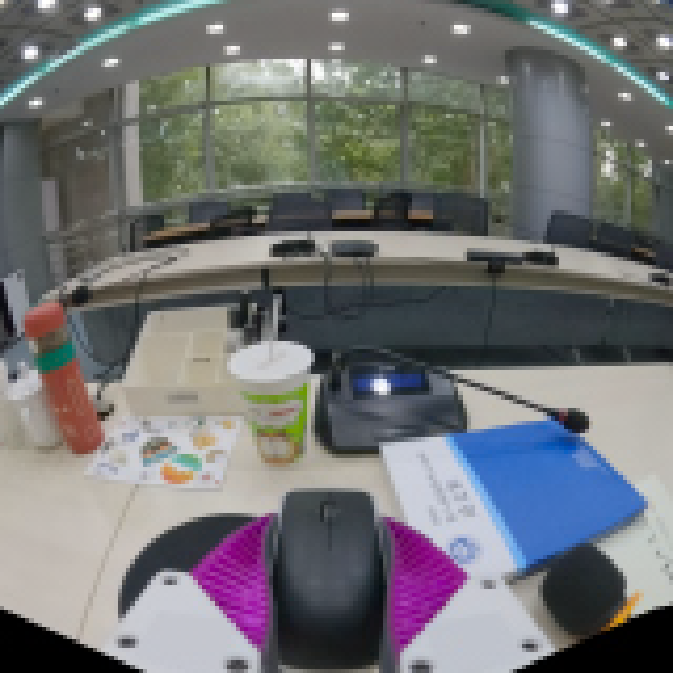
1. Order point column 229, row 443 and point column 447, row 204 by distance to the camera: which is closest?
point column 229, row 443
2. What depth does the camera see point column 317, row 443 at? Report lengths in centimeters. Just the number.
46.9
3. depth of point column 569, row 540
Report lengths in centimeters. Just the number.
26.2
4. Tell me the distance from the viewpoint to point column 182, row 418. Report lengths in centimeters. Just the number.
52.0
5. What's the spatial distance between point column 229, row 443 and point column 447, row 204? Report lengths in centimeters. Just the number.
291.4
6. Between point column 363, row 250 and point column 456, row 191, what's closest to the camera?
point column 363, row 250
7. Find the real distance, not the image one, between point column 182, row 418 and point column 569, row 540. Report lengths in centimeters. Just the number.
53.8
